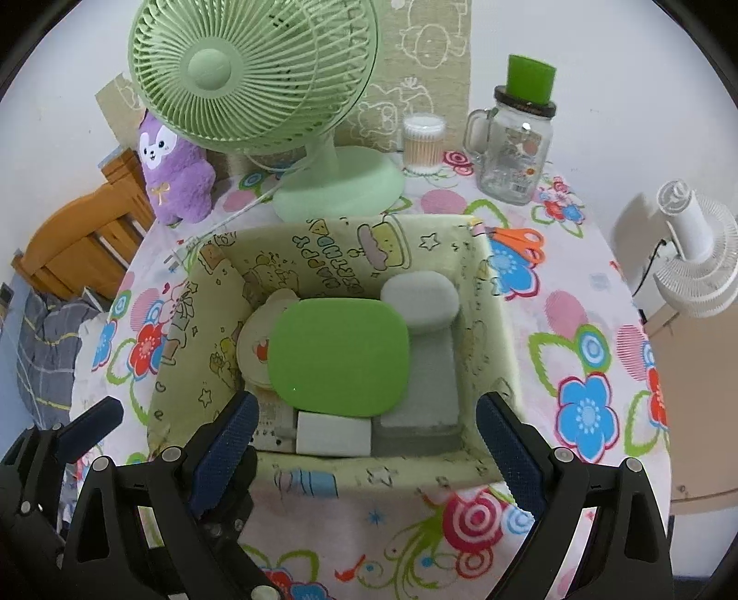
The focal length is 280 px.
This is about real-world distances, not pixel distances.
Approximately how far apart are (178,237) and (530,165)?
1.590 ft

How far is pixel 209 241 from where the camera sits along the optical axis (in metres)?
0.181

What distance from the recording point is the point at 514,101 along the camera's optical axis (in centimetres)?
19.7

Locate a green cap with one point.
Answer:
[530, 80]

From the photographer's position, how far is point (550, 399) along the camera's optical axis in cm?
19.3

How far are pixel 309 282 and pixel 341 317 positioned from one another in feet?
0.185

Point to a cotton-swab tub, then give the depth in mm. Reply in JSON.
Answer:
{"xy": [424, 143], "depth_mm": 306}

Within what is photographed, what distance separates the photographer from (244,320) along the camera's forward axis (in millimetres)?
224

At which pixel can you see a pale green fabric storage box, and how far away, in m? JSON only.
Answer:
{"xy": [322, 249], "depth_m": 0.190}

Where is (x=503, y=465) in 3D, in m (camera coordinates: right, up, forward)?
(0.048, -0.053, 0.081)

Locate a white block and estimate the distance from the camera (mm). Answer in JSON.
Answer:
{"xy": [333, 434], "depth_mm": 160}

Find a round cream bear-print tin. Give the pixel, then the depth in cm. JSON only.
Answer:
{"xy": [253, 342], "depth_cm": 20.6}

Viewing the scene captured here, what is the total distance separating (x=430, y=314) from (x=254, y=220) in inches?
10.77

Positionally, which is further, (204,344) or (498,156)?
(498,156)

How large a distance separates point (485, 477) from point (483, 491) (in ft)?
0.339

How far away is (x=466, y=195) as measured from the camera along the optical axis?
32.0cm

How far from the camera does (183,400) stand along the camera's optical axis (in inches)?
5.67

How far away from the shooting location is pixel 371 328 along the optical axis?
6.81 inches

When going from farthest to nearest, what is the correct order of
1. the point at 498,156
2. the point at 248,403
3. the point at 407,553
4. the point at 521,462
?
the point at 498,156, the point at 407,553, the point at 248,403, the point at 521,462

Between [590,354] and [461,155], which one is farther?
[461,155]

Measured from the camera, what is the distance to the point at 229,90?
13.2cm

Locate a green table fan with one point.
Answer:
(258, 79)

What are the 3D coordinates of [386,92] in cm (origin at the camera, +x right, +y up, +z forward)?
(2.8, 31.4, 30.8)
